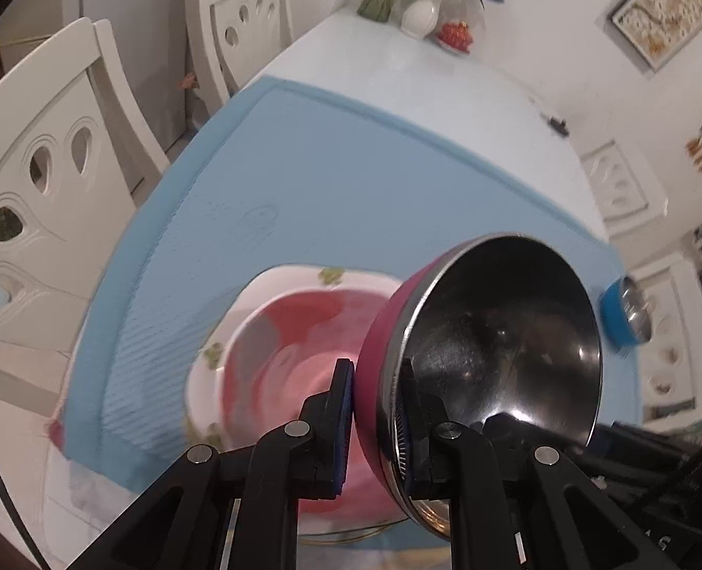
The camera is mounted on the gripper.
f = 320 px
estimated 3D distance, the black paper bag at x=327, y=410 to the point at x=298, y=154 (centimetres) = not in this picture
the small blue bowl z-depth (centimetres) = 33
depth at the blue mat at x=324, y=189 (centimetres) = 31
